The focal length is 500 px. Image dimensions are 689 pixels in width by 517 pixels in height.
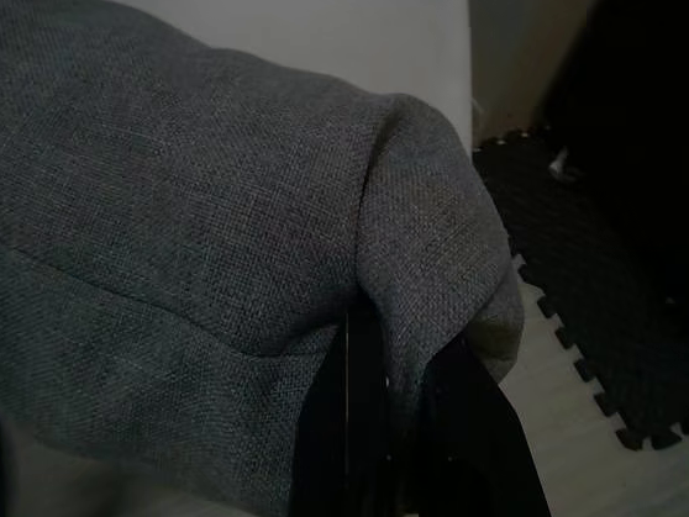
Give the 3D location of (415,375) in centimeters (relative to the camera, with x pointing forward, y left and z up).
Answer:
(8.0, -1.1, -1.9)

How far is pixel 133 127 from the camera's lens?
4.09 inches

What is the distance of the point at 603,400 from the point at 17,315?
2.912ft

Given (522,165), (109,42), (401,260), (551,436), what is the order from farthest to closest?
(522,165), (551,436), (109,42), (401,260)

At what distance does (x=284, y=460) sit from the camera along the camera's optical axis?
3.73 inches

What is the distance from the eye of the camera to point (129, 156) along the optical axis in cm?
10.2

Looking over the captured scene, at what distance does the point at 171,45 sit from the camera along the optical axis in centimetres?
12.0

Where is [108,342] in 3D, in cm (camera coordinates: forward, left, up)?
(10.0, 4.7, -1.7)

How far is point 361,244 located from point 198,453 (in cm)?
5.2

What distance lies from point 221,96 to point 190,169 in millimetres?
20

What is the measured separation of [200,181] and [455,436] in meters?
0.064

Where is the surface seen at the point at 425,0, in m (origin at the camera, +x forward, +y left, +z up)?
(0.465, -0.077, 0.247)

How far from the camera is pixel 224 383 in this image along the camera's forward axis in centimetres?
9.5

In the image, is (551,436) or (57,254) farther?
(551,436)

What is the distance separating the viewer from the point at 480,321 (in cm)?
8.9

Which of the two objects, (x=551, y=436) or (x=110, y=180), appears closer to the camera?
(x=110, y=180)

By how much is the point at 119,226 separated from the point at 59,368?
3.1cm

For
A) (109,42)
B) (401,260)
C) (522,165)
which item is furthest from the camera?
(522,165)

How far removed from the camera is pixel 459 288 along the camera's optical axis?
0.085m

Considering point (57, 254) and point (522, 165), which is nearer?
point (57, 254)

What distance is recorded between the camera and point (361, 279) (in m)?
0.094

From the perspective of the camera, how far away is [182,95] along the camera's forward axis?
0.107m

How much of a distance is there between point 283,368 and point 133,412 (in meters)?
0.031
